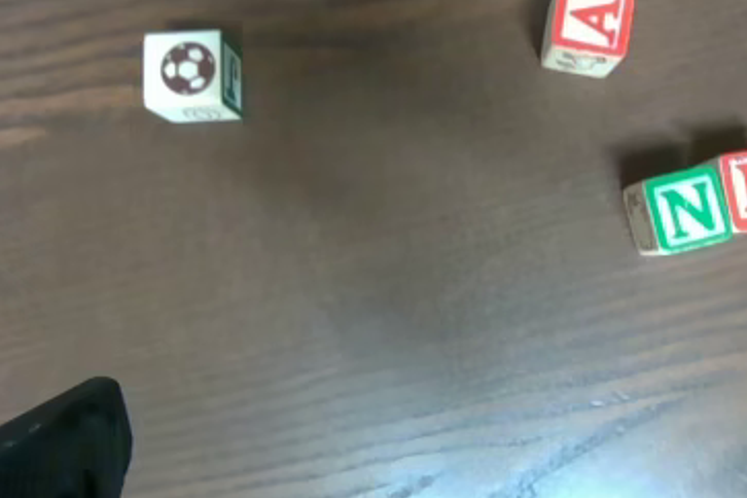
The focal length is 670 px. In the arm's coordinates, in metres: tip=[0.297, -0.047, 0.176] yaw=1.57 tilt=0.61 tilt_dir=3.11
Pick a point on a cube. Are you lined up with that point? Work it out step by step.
Cube: pixel (190, 58)
Where the gripper would land if lowered straight down: (433, 333)
Error right in the picture ~ -0.094 m
Error up in the picture ~ 0.105 m
Picture right, in the arm's axes = (cos(yaw), sin(yaw)) = (cos(1.57), sin(1.57)) = (0.001, 1.000)
Picture up, in the arm's axes = (-sin(yaw), cos(yaw)) = (-1.000, 0.001)
Move = error right * picture right + error up * picture up = -0.094 * (0.001, 1.000) + 0.105 * (-1.000, 0.001) = (-0.105, -0.094) m
Goal = tip + move = (0.297, -0.047) + (-0.105, -0.094) = (0.192, -0.141) m
Distance to move = sqrt((-0.105)**2 + (-0.094)**2) = 0.141 m
Lined up (within 0.02 m)? 0.141 >= 0.02, so no
